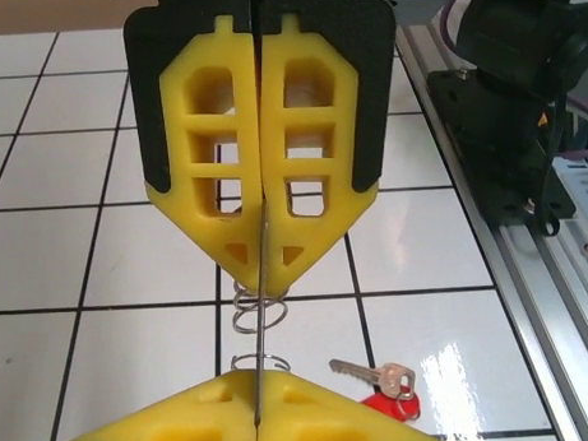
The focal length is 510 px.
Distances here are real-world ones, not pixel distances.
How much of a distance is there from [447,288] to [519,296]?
0.165 feet

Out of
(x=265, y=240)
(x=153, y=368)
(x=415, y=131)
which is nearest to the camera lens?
(x=265, y=240)

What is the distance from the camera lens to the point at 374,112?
0.105 m

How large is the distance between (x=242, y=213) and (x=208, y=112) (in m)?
0.025

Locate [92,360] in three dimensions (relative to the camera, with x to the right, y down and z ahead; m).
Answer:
(-0.134, 0.093, 0.327)

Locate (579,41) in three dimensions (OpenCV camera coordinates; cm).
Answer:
(19.3, -12.2, 35.6)

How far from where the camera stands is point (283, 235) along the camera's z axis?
0.378 feet

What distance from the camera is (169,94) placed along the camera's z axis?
0.338ft

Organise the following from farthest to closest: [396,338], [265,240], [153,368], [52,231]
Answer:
1. [52,231]
2. [396,338]
3. [153,368]
4. [265,240]

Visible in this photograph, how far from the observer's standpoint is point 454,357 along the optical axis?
33.9 centimetres

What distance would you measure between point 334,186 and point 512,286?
0.308 meters

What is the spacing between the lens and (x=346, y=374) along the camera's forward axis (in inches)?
12.93

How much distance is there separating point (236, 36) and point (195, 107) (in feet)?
0.061

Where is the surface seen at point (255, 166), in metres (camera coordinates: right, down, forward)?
(-0.008, -0.012, 0.109)

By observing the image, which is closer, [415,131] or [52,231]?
[52,231]

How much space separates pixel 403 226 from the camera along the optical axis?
0.409 meters

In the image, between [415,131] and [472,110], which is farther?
[415,131]

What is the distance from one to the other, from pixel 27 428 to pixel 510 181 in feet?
1.315

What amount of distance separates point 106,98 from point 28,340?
0.273 metres

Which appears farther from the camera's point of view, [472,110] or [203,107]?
[472,110]

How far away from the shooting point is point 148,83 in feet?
0.336

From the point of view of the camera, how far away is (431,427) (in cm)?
30.9

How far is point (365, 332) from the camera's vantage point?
1.141 ft
